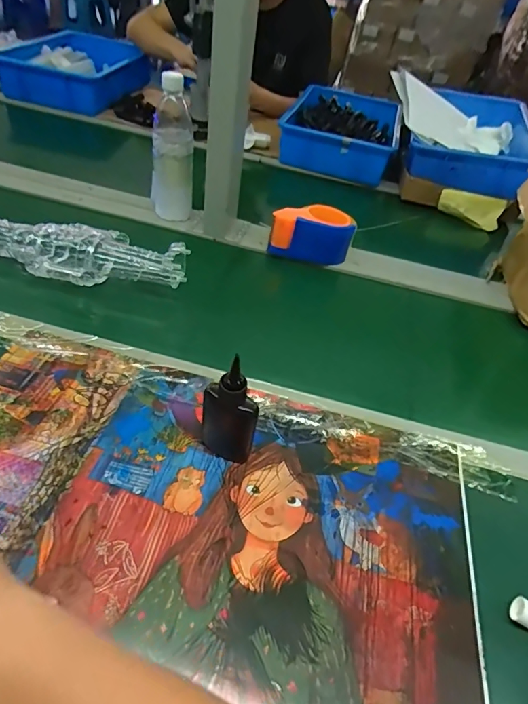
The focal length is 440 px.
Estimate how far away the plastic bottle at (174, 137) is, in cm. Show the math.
Edges: (174, 71), (171, 221)
Physical size: about 25.7 cm
Size in pixels = sqrt((174 - 171)^2 + (221 - 71)^2) = 150 px
Distance = focal length * physical size / size in pixels = 440 * 25.7 / 150 = 75.4 cm
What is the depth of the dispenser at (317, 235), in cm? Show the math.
Edges: (269, 233), (355, 233)
Physical size: about 14.9 cm
Size in pixels = 355 - 269 = 86 px
Distance = focal length * physical size / size in pixels = 440 * 14.9 / 86 = 76.2 cm
